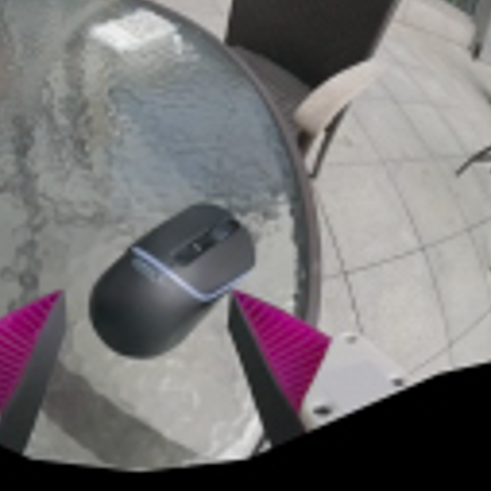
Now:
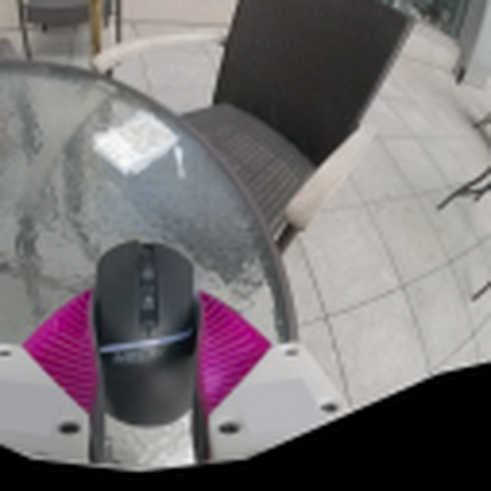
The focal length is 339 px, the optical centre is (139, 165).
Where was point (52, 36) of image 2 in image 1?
hidden
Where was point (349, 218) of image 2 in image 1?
[367, 175]
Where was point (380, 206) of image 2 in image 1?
[398, 166]
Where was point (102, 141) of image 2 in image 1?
[100, 30]
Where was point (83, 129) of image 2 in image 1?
[83, 28]
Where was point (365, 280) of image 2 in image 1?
[384, 238]
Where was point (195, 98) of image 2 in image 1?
hidden
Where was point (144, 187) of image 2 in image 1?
[140, 62]
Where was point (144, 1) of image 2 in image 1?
out of view
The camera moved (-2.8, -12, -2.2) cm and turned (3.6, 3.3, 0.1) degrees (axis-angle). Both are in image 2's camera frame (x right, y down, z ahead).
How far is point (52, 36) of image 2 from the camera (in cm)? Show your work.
In image 1: hidden, so can't triangulate
Estimated depth ≈ 234.7 cm
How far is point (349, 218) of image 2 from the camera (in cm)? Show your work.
In image 1: (367, 175)
Lens distortion: too large to triangulate
Estimated depth ≈ 132.2 cm
